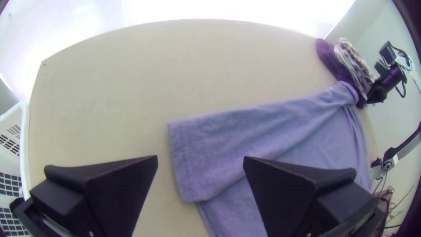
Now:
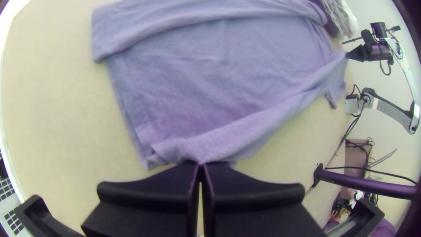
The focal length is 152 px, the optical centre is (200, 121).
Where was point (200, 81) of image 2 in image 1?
hidden
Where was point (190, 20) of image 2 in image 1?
[275, 155]
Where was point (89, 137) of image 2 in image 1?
out of view
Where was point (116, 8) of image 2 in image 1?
[199, 130]
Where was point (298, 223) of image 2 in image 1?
on the gripper
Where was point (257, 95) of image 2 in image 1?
hidden
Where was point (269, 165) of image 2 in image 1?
out of view
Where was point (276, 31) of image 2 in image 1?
[327, 138]
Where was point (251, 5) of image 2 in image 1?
[313, 119]
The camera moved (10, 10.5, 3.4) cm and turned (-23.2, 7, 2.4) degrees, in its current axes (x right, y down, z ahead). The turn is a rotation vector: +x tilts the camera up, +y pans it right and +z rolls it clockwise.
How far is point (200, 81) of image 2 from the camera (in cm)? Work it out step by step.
Same point in image 1: hidden, so can't triangulate
Depth ≈ 19.6 cm
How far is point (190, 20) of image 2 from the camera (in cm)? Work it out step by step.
Same point in image 1: (275, 155)
Lens distortion: too large to triangulate
Depth ≈ 18.3 cm
